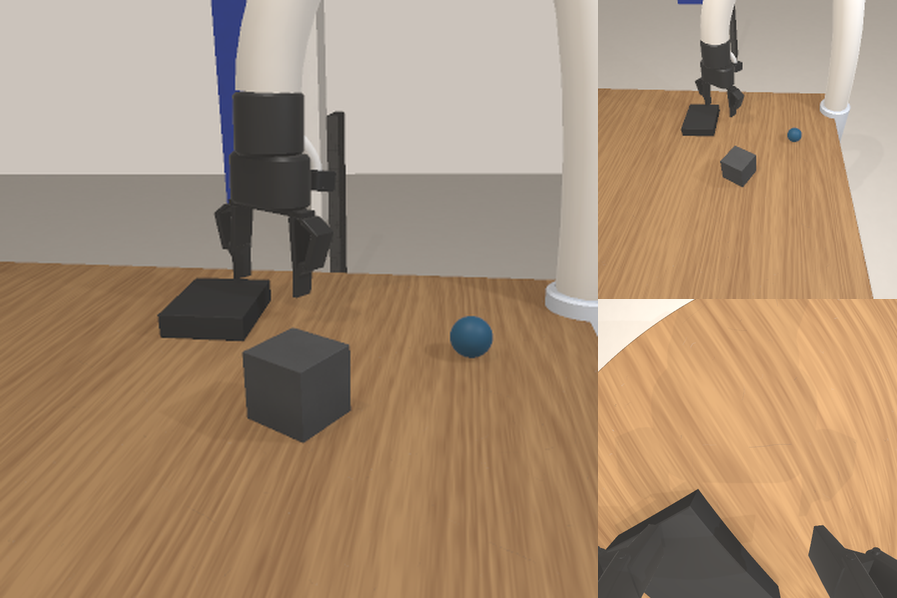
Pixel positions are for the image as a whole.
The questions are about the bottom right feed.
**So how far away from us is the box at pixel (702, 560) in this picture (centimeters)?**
about 11.4 centimeters

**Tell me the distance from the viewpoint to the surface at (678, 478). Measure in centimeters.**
about 13.1 centimeters

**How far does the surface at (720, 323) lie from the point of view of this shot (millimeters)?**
about 112 millimeters

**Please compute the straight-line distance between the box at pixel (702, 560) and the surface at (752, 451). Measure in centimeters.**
about 8.0 centimeters

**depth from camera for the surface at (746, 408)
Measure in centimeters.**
about 12.4 centimeters

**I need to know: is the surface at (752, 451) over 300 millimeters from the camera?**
no

